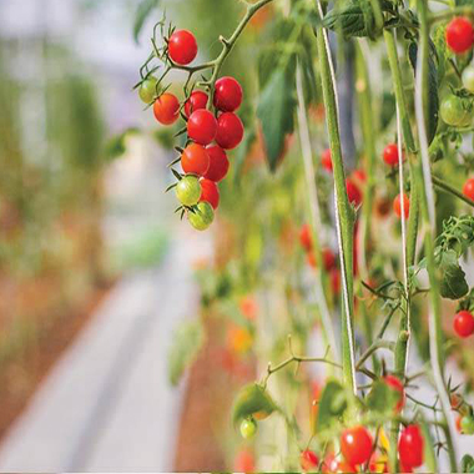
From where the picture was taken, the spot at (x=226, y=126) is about 920 mm away.
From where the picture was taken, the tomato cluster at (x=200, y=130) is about 865 mm away.
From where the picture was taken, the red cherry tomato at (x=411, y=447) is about 814 mm away.
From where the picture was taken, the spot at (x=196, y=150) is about 868 mm away.
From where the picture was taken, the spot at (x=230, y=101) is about 914 mm away.
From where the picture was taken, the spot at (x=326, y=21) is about 881 mm away.
